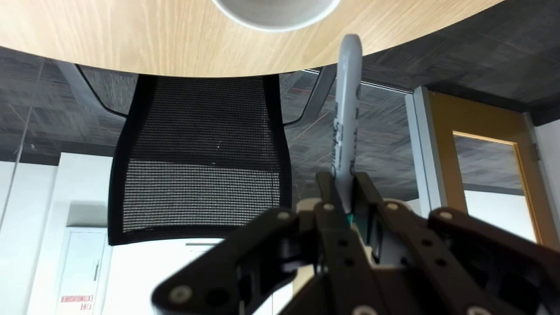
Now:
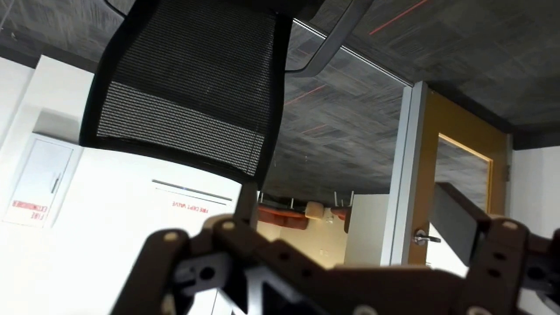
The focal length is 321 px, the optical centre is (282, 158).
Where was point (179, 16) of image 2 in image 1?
[175, 102]
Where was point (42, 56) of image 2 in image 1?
[62, 153]
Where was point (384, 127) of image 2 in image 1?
[396, 136]
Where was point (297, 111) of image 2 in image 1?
[307, 142]
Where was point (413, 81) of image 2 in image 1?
[412, 88]
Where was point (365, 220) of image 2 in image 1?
hidden
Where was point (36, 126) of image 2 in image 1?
[68, 220]
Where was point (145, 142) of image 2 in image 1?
[169, 226]
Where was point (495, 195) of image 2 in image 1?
[529, 175]
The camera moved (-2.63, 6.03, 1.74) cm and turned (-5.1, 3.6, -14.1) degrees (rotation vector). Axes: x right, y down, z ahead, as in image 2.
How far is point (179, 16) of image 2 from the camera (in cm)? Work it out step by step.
Same point in image 1: (175, 102)
Lens distortion: small
Corrected for the turn = (175, 102) rotated by (5.1, -3.6, 14.1) degrees = (171, 42)
Disparity in y = 42 − 16 = 26 px
Pixels from centre = 42 − 158 = -116 px
Depth = (focal length × move down − pixels from centre × move ahead) / disparity = (321 × 6.03 − (-116) × 1.74) / 26 = (1935.63 − (-201.84)) / 26 = 2137.47 / 26 = 82.2 cm
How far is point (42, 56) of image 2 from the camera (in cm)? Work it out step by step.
Same point in image 1: (62, 153)
Lens distortion: small
Corrected for the turn = (62, 153) rotated by (5.1, -3.6, 14.1) degrees = (40, 64)
Disparity in y = 64 − 56 = 8 px, too small to triangulate
Depth ≈ 244.6 cm
